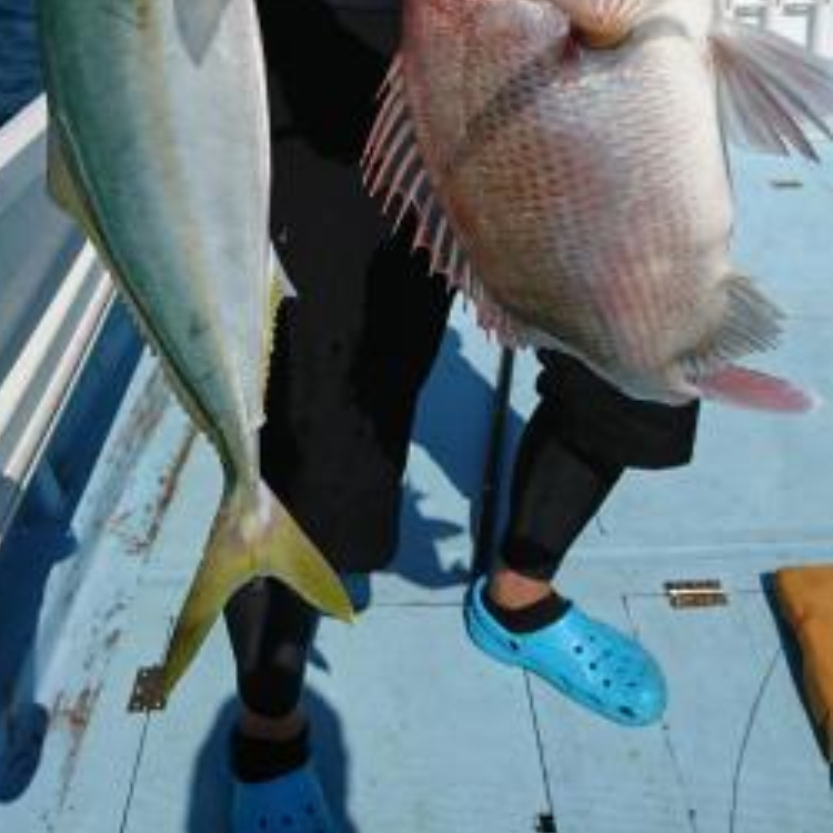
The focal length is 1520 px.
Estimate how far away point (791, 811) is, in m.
1.416
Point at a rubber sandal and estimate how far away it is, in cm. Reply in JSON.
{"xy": [578, 661], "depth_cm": 156.5}
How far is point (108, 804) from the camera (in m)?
1.474
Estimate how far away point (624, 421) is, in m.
1.394
